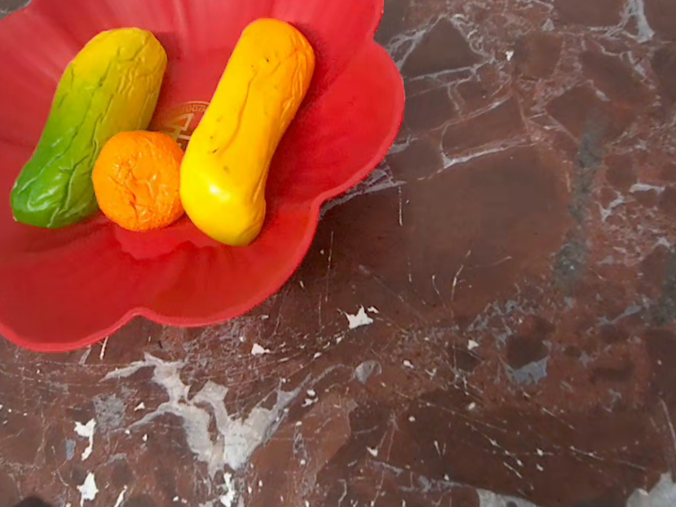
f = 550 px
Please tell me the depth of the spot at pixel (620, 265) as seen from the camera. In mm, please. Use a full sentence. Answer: Relative to the camera, the spot at pixel (620, 265) sits at a depth of 260 millimetres.
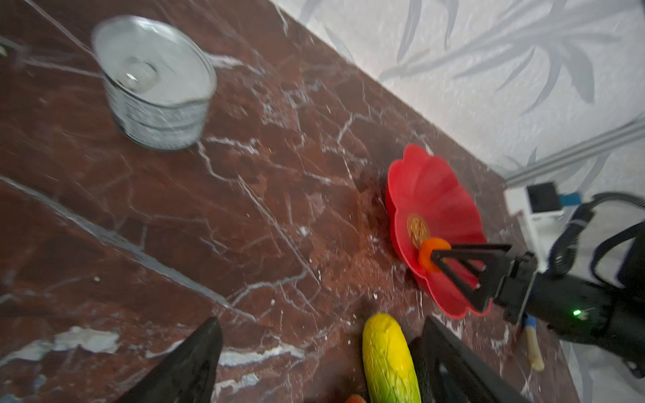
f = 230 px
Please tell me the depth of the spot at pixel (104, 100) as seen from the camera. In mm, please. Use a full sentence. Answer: Relative to the camera, the spot at pixel (104, 100) sits at a depth of 199 millimetres.
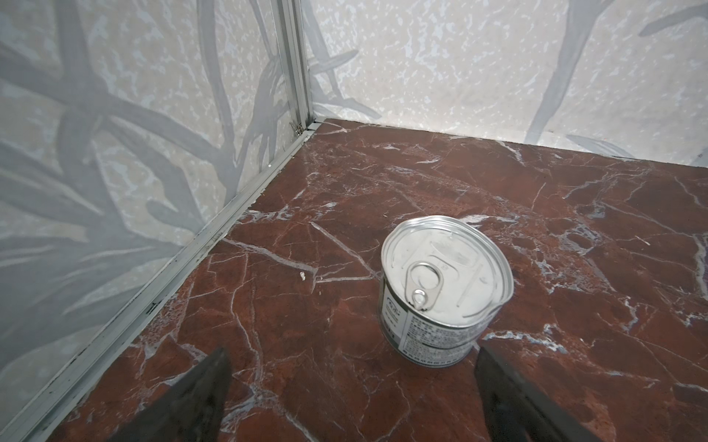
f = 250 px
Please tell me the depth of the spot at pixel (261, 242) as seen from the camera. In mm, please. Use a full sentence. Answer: Relative to the camera, the spot at pixel (261, 242) sits at a depth of 248 millimetres.
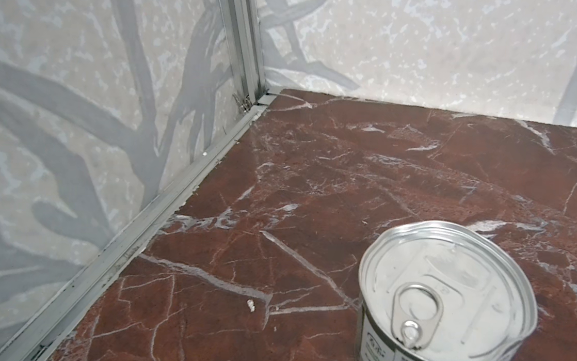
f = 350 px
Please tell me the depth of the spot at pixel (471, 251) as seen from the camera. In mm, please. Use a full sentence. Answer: Relative to the camera, the spot at pixel (471, 251) sits at a depth of 159 millimetres.
